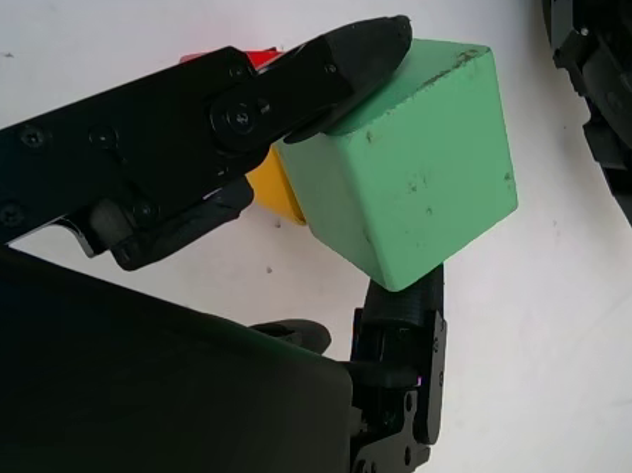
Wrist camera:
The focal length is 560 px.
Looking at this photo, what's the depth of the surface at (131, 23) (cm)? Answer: 23.7 cm
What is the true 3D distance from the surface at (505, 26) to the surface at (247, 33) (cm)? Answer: 15.7 cm
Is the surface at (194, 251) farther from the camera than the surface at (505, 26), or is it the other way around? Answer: the surface at (505, 26)
